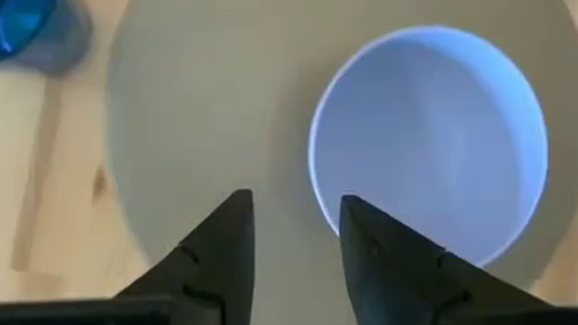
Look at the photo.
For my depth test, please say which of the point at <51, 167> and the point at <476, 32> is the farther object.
point at <476, 32>
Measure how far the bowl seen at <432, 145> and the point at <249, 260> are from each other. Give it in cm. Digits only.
27.2
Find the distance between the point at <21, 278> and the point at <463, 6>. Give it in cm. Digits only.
38.5
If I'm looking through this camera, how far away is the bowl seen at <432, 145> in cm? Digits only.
33.2
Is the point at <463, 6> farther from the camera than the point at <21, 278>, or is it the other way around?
point at <463, 6>
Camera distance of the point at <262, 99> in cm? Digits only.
32.4
